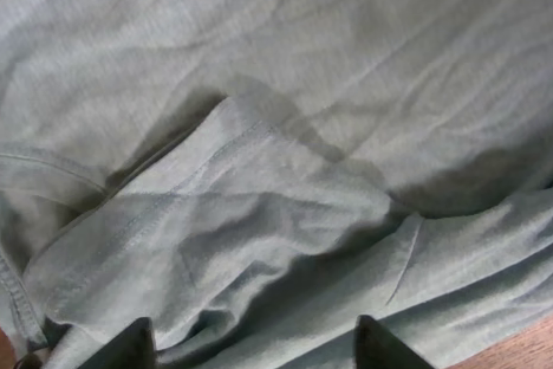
<question>Estimate how far the fabric at pixel (x=245, y=163) sits to the left or right of the gripper tips.</question>
<answer>Left by 5mm.</answer>
<question>If the end effector travels 40mm straight along where it's pointed, does it stop short of the fabric at pixel (x=245, y=163)?
(a) Yes
(b) No</question>
<answer>a</answer>
<question>The fabric at pixel (x=245, y=163): how far above or below the gripper axis, as the wrist camera sees it?</question>
<answer>Up by 9mm.</answer>
